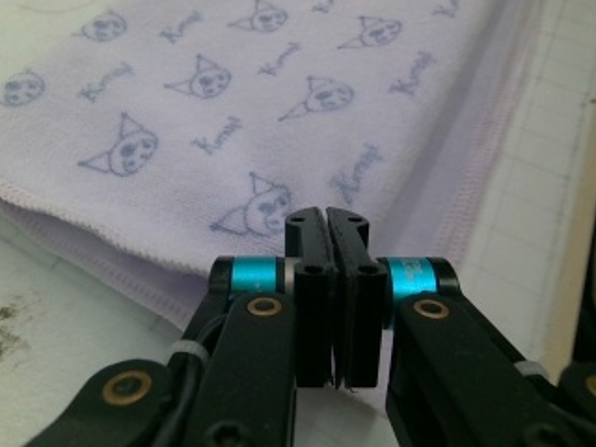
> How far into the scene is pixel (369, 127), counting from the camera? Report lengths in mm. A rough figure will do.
182 millimeters
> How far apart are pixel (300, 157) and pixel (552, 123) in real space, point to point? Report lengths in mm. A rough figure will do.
123 millimeters
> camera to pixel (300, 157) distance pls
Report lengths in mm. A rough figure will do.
170 millimeters
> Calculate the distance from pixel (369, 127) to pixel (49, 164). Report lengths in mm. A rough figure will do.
134 millimeters
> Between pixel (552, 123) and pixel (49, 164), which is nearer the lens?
pixel (49, 164)
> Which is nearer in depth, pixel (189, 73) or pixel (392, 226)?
pixel (392, 226)
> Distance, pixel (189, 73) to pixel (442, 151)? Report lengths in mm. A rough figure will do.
124 millimeters
